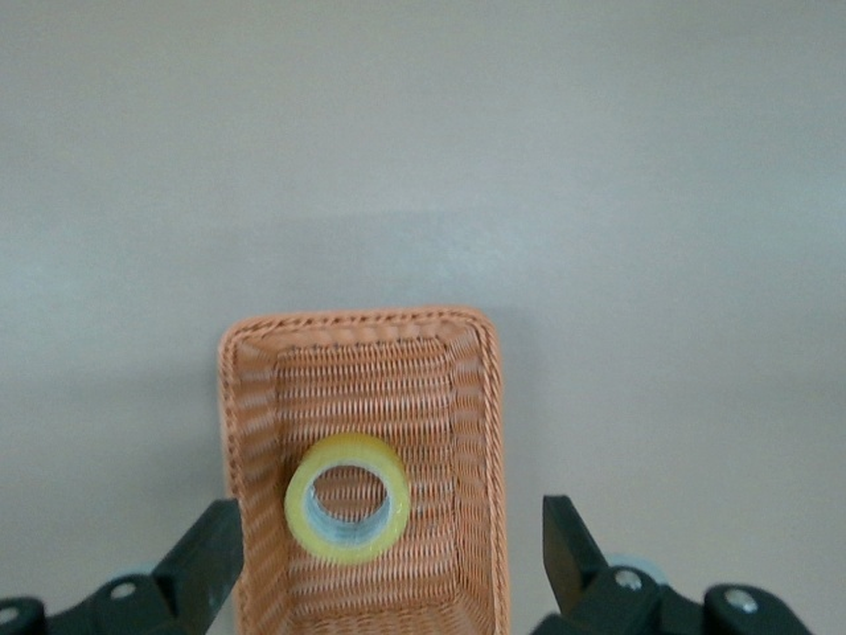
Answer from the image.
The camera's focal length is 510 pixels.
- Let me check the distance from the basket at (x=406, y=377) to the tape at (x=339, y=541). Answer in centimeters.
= 16.3
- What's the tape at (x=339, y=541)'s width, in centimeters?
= 11.0
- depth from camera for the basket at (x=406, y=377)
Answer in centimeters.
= 50.6
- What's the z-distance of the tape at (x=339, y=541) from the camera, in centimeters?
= 46.9
